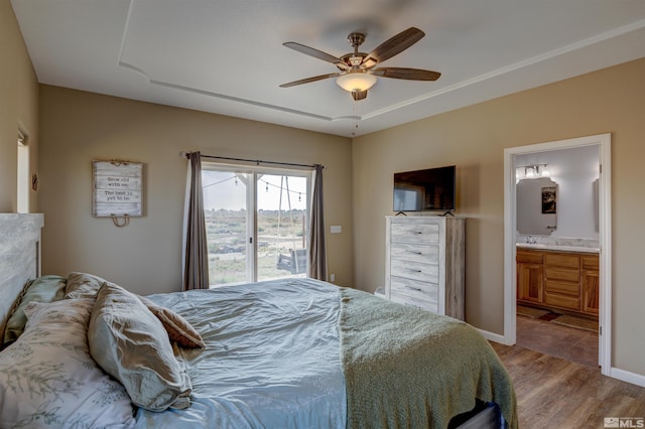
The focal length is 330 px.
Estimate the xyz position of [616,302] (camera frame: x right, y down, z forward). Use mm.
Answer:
(2565, 770, 2893)

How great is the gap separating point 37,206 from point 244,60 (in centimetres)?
244

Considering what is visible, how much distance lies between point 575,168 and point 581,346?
2782 mm

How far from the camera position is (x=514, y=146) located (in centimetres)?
356

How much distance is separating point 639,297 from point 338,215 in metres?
3.63

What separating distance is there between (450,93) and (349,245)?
285 cm

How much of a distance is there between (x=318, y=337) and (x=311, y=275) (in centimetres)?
310

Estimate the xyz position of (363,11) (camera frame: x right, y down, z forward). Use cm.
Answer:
(27, -136, 221)

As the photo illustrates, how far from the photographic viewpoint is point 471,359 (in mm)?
1803

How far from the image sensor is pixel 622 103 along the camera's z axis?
287cm

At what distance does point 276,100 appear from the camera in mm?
3840

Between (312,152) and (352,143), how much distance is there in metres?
0.83

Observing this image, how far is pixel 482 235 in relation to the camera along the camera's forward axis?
3842mm

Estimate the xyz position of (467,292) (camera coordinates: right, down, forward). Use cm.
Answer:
(174, 94, 398)

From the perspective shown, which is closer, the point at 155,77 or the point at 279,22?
the point at 279,22

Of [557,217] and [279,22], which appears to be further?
[557,217]

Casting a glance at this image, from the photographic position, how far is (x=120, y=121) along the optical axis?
11.9 ft

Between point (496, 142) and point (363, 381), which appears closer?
point (363, 381)

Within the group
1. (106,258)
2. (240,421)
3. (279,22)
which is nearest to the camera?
(240,421)

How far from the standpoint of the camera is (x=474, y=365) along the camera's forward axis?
5.90 feet

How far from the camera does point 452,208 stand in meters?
3.85

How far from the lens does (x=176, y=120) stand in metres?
3.97

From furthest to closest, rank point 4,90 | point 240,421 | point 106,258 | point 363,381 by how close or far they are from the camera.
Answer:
point 106,258 → point 4,90 → point 363,381 → point 240,421
